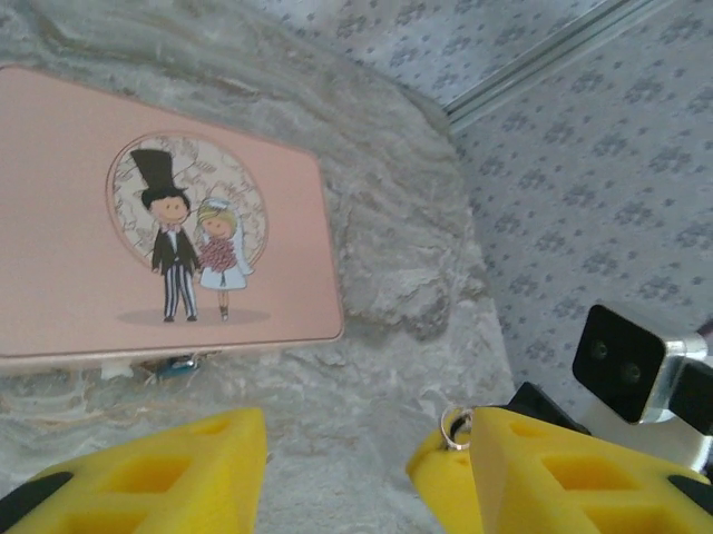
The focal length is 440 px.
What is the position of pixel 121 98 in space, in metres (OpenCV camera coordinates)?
(-0.161, -0.117, 0.300)

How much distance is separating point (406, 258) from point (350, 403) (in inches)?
8.82

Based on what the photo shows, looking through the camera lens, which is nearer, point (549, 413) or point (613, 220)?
point (549, 413)

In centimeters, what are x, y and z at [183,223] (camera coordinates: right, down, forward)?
(-12.0, -3.1, 30.5)

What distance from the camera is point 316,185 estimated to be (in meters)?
0.405

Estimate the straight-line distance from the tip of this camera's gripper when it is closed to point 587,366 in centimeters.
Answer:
13.3

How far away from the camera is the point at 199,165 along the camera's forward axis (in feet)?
1.072

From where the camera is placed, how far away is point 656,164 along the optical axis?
2.009ft

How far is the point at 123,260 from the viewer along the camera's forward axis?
0.882 ft

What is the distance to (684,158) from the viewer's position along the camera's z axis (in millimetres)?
589

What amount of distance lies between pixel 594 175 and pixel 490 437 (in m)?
0.707

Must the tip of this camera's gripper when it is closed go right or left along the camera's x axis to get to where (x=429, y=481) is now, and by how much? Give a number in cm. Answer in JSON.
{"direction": "right", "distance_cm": 2.4}

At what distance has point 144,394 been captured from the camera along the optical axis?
333 millimetres

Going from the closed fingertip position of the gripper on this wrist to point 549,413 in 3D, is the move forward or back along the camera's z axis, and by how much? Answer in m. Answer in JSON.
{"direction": "forward", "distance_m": 0.078}

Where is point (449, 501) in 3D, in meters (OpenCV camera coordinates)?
(0.033, 0.081, 0.151)

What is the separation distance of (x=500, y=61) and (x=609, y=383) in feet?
2.299

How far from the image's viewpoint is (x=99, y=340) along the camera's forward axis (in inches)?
9.78

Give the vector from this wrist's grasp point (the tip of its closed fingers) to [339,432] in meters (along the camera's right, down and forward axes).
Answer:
(-0.017, 0.135, 0.354)

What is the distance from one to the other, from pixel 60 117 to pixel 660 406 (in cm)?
34.8

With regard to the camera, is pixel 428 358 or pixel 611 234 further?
pixel 611 234

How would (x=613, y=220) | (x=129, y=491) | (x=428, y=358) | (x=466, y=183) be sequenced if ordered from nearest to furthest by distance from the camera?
(x=129, y=491) < (x=428, y=358) < (x=613, y=220) < (x=466, y=183)

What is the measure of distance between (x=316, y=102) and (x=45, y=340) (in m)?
0.446

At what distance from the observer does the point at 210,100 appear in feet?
1.504

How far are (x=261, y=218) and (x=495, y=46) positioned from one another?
0.557 meters

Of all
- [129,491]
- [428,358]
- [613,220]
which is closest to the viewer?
[129,491]

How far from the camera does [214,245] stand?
31.6 centimetres
